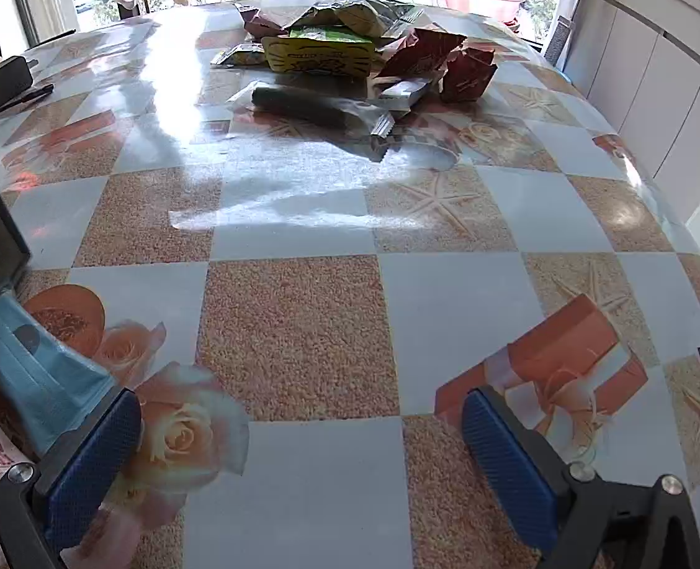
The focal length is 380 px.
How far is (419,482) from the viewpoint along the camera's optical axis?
3.96 inches

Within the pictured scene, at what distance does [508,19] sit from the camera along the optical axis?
1.21 meters

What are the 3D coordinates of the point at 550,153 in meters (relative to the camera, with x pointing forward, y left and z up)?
(0.211, -0.131, 0.082)

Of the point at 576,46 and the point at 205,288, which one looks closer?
the point at 205,288

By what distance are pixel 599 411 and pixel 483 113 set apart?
0.646 ft

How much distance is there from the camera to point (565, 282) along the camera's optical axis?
5.90 inches

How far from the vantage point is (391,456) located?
0.344 ft

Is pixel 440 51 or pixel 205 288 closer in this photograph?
pixel 205 288

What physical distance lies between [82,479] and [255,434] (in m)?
0.05

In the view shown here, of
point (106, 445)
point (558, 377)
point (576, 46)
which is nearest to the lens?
point (106, 445)

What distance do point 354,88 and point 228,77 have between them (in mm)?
92

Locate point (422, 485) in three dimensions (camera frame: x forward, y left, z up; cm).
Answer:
(10.0, -2.3, -5.9)

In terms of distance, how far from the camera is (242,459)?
0.326 ft

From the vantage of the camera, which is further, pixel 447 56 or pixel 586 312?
pixel 447 56

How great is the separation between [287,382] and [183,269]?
0.200ft

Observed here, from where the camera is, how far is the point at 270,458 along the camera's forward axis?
10.0 cm

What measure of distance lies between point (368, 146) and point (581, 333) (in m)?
0.14

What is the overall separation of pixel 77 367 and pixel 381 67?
247 mm

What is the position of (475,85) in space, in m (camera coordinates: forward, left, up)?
(0.226, -0.089, 0.134)

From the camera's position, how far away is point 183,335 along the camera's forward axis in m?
0.12

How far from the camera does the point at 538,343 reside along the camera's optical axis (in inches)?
5.18

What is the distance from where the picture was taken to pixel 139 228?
0.15m

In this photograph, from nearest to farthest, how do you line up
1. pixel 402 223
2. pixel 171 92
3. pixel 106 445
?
pixel 106 445
pixel 402 223
pixel 171 92
